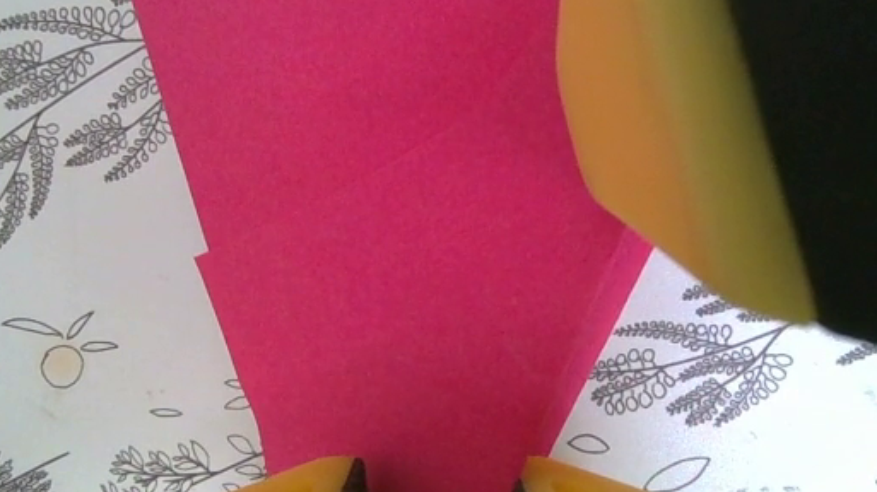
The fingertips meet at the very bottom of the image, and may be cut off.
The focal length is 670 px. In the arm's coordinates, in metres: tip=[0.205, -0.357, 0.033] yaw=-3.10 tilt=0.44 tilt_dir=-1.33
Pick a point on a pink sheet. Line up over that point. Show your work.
Pink sheet: at (417, 274)
Spot straight below the gripper: (442, 446)
Offset right in the picture ≈ -0.003 m
Offset up in the picture ≈ 0.029 m
Picture right, in the arm's axes = (cos(yaw), sin(yaw)) = (cos(-3.10), sin(-3.10)) = (-0.999, -0.042)
Picture up, in the arm's axes = (-sin(yaw), cos(yaw)) = (0.042, -0.999)
Move = offset right · picture right + offset up · picture up = -0.003 · (-0.999, -0.042) + 0.029 · (0.042, -0.999) = (0.004, -0.029) m
Goal = tip + move = (0.205, -0.357) + (0.004, -0.029) = (0.209, -0.386) m
Distance to move = √(0.004² + (-0.029)²) = 0.029 m
Already lined up (within 0.02 m)? 0.029 ≥ 0.02, so no
